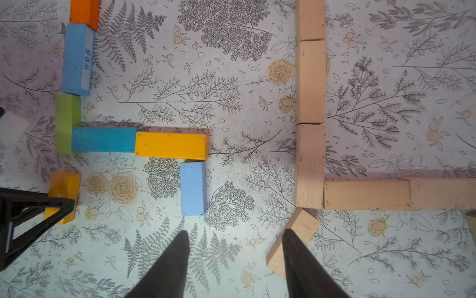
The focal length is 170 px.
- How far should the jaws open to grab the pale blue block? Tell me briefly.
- Best guess: 3.2 cm.
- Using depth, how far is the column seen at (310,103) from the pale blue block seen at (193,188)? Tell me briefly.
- It's about 16.8 cm.
